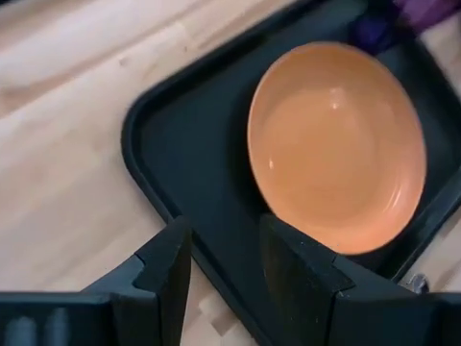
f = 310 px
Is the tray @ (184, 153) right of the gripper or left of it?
left
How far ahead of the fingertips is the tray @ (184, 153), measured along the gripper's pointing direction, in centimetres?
23.5
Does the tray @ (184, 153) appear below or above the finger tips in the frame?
above
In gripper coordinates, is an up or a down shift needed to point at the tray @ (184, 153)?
down
